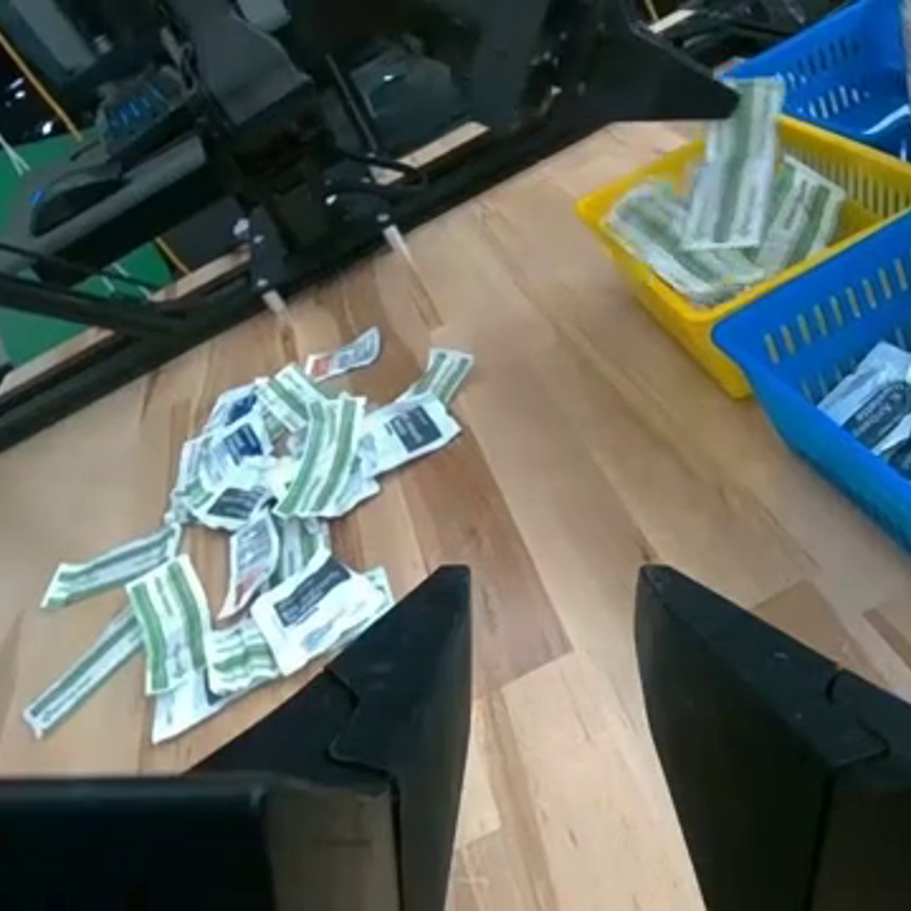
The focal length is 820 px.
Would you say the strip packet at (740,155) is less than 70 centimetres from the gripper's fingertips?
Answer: yes
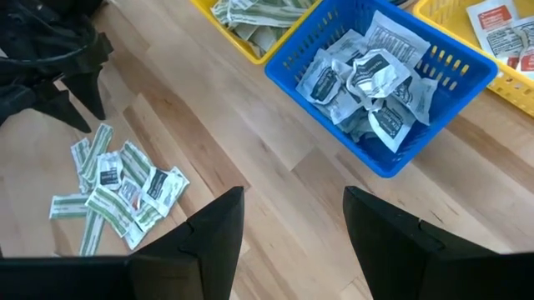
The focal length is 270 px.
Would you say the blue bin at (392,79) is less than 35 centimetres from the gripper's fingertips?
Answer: yes
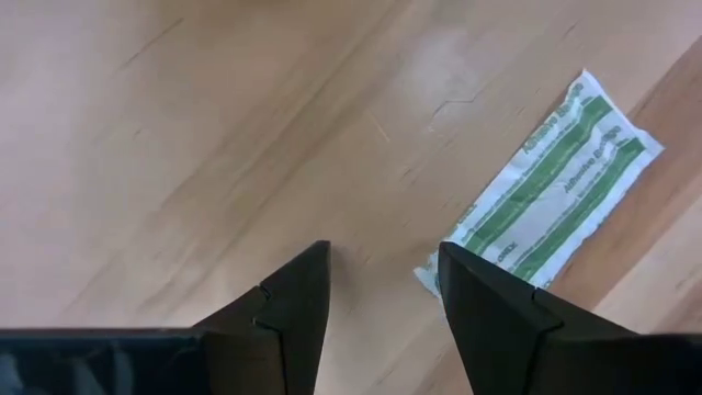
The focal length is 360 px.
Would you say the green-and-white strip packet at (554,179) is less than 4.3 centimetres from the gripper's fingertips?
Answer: no
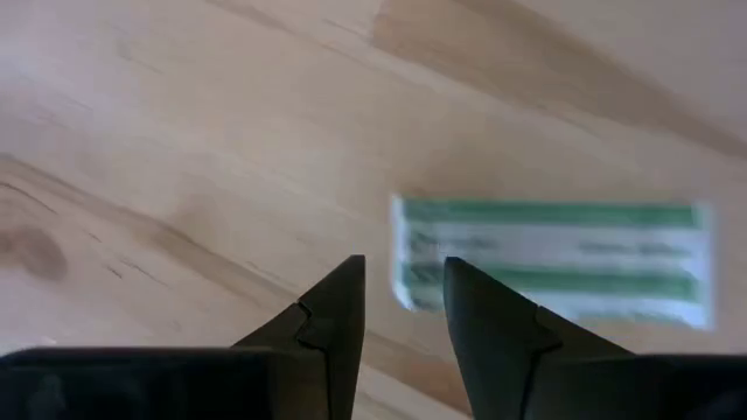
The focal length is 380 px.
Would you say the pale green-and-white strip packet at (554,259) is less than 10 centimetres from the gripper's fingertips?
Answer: yes
